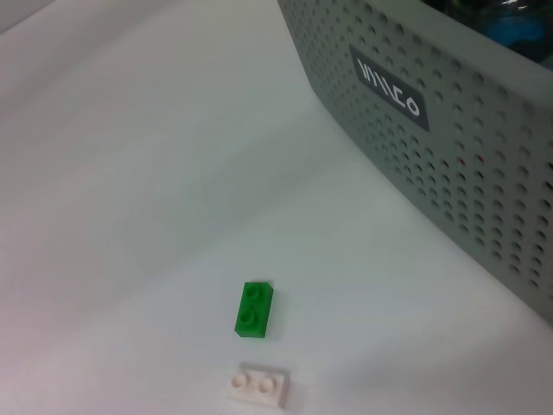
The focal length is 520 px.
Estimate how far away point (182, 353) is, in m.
0.313
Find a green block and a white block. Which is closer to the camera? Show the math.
Green block: at (254, 309), depth ≈ 30.3 cm
White block: at (257, 386), depth ≈ 27.5 cm
Depths: 27.5 < 30.3
Closer: white block
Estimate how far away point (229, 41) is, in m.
0.477
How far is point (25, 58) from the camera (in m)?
0.588
